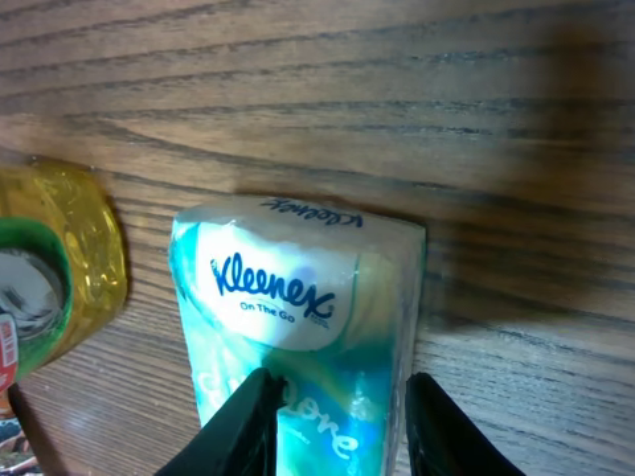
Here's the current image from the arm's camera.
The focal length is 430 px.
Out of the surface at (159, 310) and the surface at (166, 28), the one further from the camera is the surface at (159, 310).
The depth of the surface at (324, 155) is 0.101 meters.
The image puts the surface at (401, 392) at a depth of 0.101 meters.
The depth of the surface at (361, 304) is 0.082 meters.
